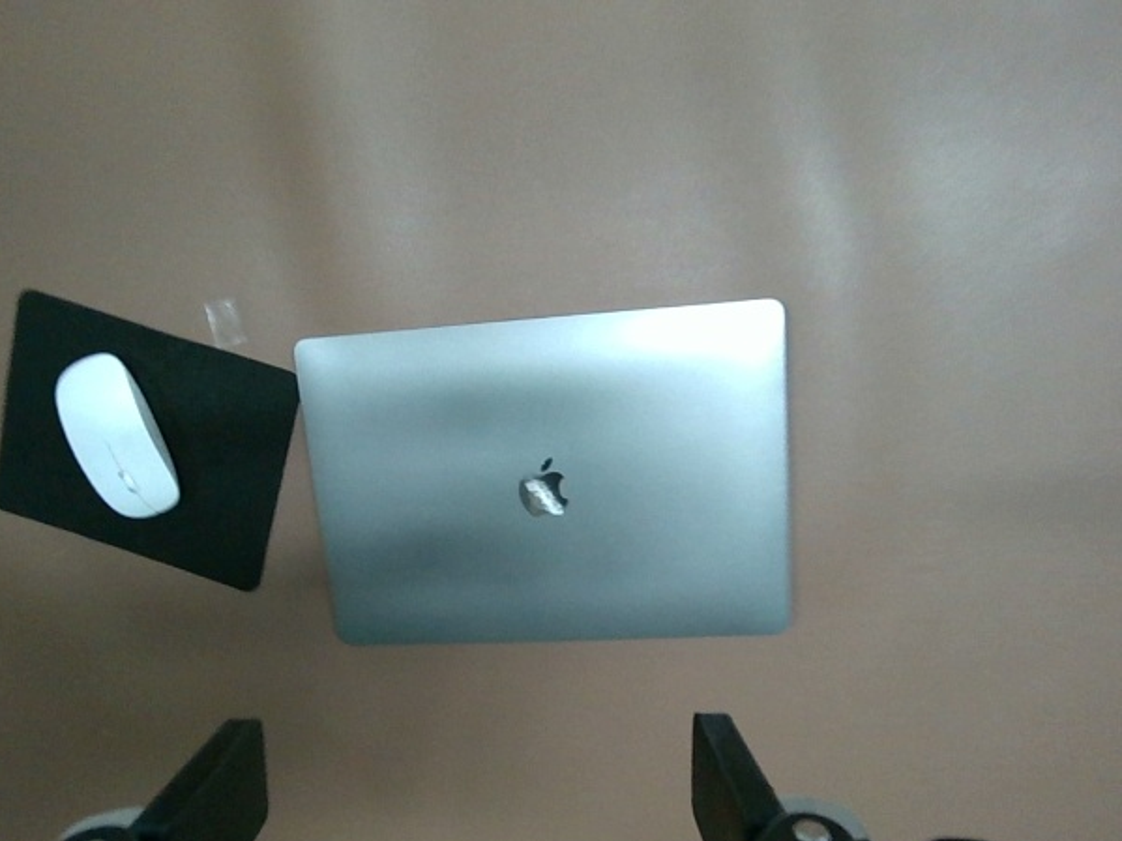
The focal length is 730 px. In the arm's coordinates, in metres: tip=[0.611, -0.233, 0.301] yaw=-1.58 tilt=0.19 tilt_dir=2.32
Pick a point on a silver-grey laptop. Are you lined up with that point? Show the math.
Silver-grey laptop: at (570, 476)
Where the gripper would land: (579, 452)
Error right in the picture ≈ -0.006 m
Error up in the picture ≈ -0.016 m
Picture right, in the arm's axes = (cos(yaw), sin(yaw)) = (cos(-1.58), sin(-1.58)) = (-0.009, -1.000)
Picture up, in the arm's axes = (-sin(yaw), cos(yaw)) = (1.000, -0.009)
Move = error right × picture right + error up × picture up = -0.006 × (-0.009, -1.000) + (-0.016) × (1.000, -0.009) = (-0.016, 0.006) m
Goal = tip + move = (0.611, -0.233) + (-0.016, 0.006) = (0.595, -0.227) m
Distance to move = √((-0.016)² + 0.006²) = 0.017 m
Lined up (within 0.02 m)? 0.017 < 0.02, so yes
